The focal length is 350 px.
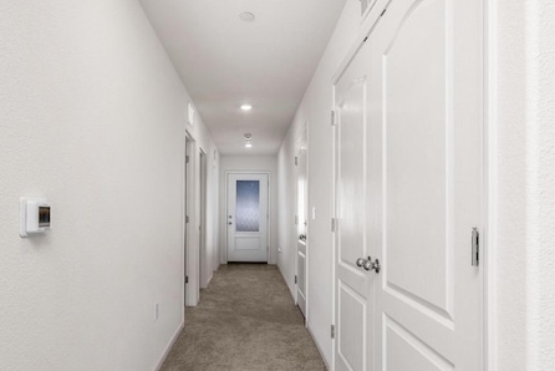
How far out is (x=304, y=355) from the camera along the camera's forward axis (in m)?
2.91

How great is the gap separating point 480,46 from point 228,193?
23.7 feet

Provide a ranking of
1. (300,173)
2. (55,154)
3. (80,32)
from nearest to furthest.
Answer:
(55,154) < (80,32) < (300,173)

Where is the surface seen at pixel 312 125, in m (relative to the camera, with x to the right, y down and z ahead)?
(0.33, -0.59, 3.55)

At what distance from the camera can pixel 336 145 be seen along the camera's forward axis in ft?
8.31

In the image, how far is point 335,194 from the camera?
257 cm

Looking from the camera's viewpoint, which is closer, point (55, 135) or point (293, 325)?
point (55, 135)

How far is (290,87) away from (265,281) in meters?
3.45

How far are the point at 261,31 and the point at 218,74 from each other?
0.90m

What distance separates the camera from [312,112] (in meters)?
3.57

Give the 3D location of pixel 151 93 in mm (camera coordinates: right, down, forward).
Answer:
(-906, -646, 2444)

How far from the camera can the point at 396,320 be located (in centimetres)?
147

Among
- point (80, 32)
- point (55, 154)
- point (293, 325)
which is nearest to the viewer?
point (55, 154)

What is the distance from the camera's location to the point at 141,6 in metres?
2.26

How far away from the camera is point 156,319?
2460mm

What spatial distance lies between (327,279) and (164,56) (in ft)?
7.38

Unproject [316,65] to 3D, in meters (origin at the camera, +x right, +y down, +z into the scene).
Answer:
(0.34, -1.09, 3.34)

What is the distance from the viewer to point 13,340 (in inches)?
35.7

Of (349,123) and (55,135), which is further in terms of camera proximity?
(349,123)

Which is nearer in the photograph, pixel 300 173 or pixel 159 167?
pixel 159 167

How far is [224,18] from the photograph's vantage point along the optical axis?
249 cm

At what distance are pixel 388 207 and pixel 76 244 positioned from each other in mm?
1324

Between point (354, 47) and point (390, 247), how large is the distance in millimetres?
1196
